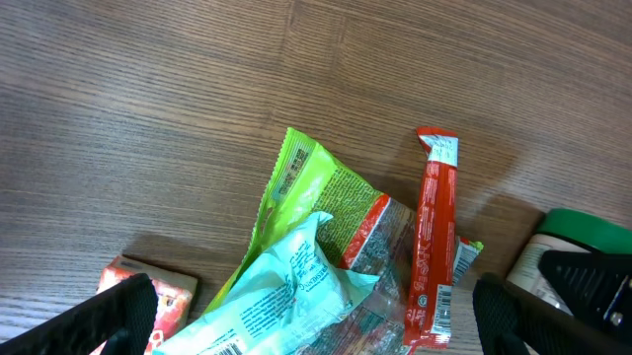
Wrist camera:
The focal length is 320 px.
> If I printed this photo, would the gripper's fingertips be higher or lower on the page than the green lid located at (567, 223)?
The gripper's fingertips are lower in the photo.
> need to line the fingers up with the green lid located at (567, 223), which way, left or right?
The answer is right.
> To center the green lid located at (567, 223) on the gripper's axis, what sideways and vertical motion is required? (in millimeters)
Go 190 mm right and 64 mm down.
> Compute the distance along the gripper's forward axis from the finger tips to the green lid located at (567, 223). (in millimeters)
Approximately 130 mm.
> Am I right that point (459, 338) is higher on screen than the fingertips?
No.
